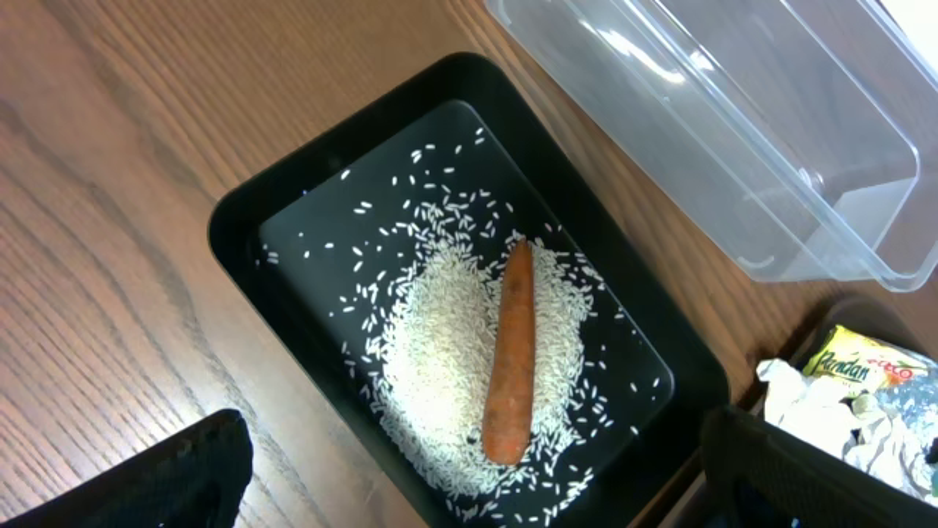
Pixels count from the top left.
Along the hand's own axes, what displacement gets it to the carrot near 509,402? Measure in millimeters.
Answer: right: 21 millimeters, down: 112 millimeters and forward: 133 millimeters
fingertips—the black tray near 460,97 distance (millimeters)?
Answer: about 252 millimeters
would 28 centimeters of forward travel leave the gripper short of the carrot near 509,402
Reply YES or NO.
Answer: NO
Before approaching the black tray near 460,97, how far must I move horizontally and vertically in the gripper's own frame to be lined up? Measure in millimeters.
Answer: left: 7 millimeters and up: 34 millimeters
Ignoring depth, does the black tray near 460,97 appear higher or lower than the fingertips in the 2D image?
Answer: higher
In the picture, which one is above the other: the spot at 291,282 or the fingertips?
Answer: the spot at 291,282
